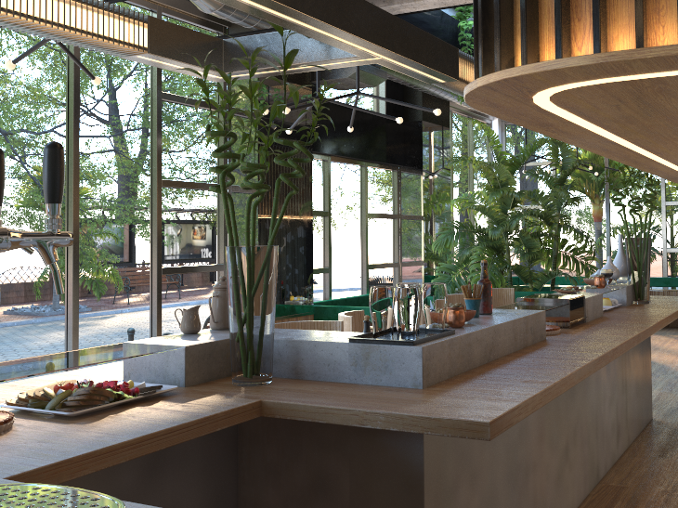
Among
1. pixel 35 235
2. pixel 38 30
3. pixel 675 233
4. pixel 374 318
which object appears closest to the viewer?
pixel 35 235

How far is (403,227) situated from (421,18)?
11.0 ft

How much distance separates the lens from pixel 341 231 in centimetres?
1064

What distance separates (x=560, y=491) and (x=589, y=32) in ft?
10.2

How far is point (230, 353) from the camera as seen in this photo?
314cm

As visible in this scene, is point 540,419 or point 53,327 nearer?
point 540,419

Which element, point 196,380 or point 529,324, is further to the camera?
point 529,324

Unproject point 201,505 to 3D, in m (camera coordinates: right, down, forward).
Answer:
(-0.52, 0.95, 3.21)

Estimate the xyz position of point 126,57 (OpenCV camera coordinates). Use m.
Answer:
(-0.83, -0.77, 3.23)

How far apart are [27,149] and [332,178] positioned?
180 inches

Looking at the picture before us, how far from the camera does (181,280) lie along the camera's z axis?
8.04 metres

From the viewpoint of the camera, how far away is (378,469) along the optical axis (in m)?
3.09

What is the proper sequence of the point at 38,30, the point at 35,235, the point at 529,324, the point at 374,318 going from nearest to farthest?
the point at 35,235 < the point at 38,30 < the point at 374,318 < the point at 529,324

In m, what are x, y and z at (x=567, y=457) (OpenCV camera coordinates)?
(1.29, 1.14, 4.66)

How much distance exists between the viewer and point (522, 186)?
15382mm

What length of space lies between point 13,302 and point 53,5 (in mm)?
4091

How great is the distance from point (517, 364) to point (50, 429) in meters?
1.89

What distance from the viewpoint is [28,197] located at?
21.4ft

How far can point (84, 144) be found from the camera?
698cm

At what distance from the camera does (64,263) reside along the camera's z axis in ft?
22.4

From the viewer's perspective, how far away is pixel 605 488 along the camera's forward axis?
5.19 m

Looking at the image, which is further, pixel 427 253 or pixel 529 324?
pixel 427 253

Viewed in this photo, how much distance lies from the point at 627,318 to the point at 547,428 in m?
1.35
